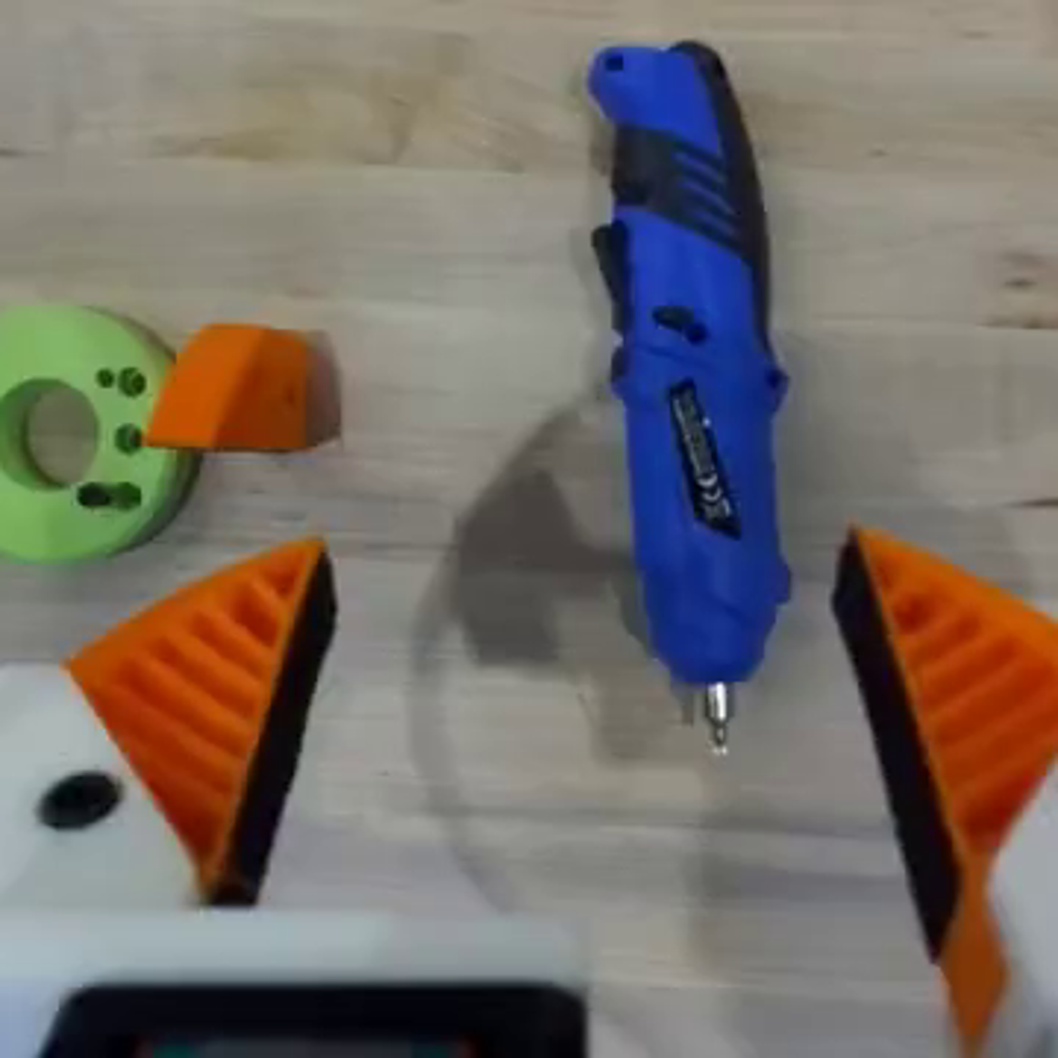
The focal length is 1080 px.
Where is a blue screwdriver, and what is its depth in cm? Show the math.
Pixel: (700, 383)
Edge pixels: (623, 406), (787, 385)
Apparent size = sqrt((787 - 623)**2 + (406 - 385)**2) = 165 px
Real size ~ 5.3 cm
Depth = focal length * real size / apparent size = 1080 * 5.3 / 165 = 34.7 cm
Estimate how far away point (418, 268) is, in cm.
37.4
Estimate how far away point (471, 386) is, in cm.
37.6
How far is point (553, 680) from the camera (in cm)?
38.0
